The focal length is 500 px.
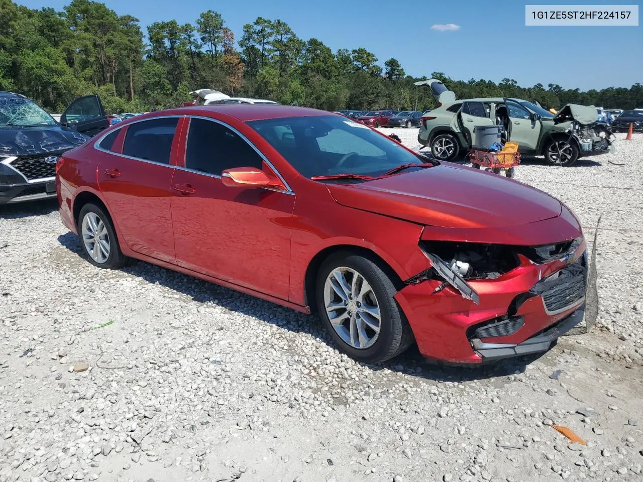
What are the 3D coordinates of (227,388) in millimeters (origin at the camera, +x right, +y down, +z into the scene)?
(-596, 936, 3158)

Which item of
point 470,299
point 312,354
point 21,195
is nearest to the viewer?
point 470,299

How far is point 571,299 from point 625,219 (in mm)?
5010

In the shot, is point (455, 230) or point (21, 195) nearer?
point (455, 230)

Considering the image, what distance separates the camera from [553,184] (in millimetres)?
10344

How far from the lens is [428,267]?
9.34ft

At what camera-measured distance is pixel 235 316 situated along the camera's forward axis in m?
4.14

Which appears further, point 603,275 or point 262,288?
point 603,275

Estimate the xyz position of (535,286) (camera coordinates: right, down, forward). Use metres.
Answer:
(1.24, 0.26, 2.90)

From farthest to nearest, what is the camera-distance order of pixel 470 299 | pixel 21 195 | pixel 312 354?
pixel 21 195 > pixel 312 354 > pixel 470 299

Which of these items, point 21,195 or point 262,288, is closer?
point 262,288

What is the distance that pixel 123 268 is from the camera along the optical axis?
208 inches

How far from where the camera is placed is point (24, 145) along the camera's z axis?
7.41m

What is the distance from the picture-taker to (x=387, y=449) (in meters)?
2.60

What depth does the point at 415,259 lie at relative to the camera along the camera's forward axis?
288cm

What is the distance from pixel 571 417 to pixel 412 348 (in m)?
1.10

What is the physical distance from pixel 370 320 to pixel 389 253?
0.51 m

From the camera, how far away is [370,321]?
323 centimetres

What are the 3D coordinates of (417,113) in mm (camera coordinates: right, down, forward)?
(7663, -10144, 39750)

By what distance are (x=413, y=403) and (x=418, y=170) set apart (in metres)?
1.79

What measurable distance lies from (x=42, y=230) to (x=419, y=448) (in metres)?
6.23

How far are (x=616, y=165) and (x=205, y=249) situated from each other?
1303 cm

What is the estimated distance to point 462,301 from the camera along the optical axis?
2805 mm
